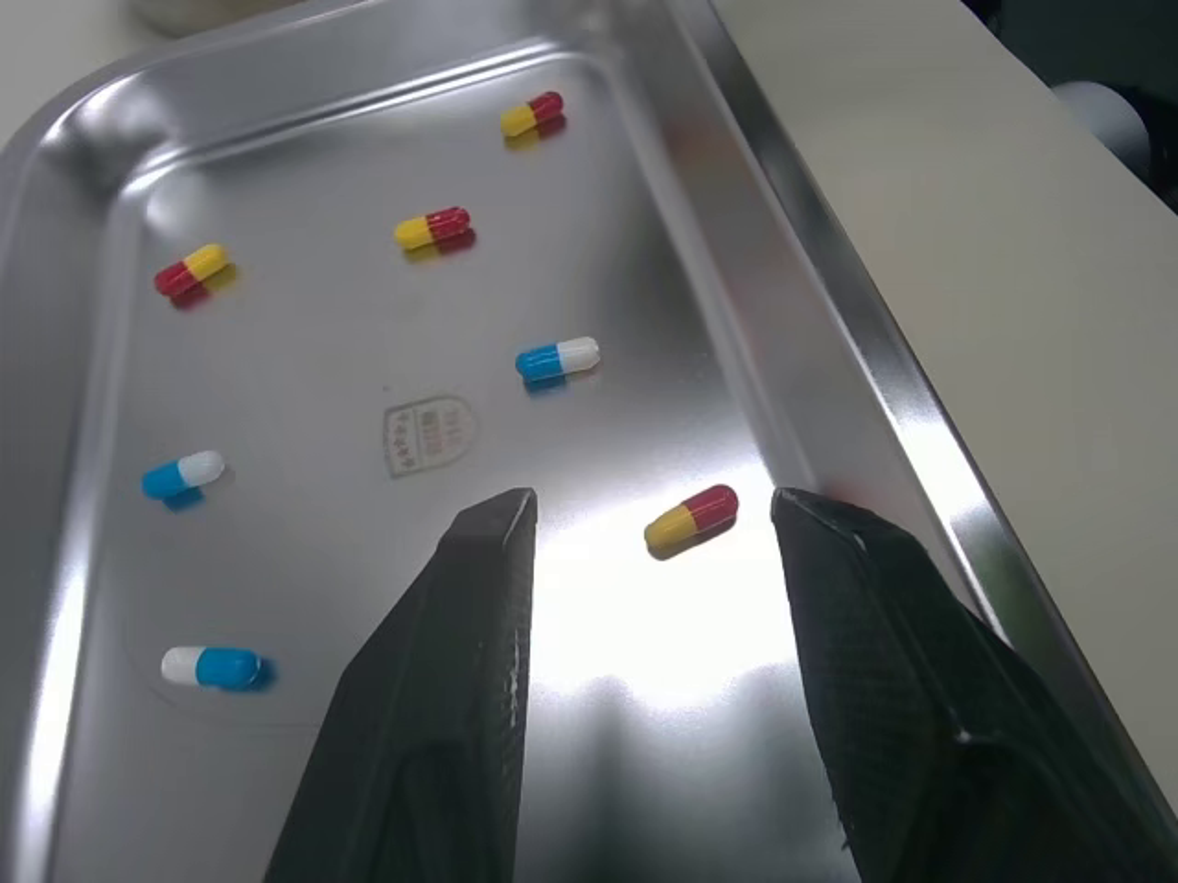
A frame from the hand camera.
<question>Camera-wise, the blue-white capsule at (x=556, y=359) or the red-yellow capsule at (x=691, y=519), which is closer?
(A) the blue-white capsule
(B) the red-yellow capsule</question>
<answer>B</answer>
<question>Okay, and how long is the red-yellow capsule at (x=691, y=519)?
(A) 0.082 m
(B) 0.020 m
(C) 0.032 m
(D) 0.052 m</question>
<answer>B</answer>
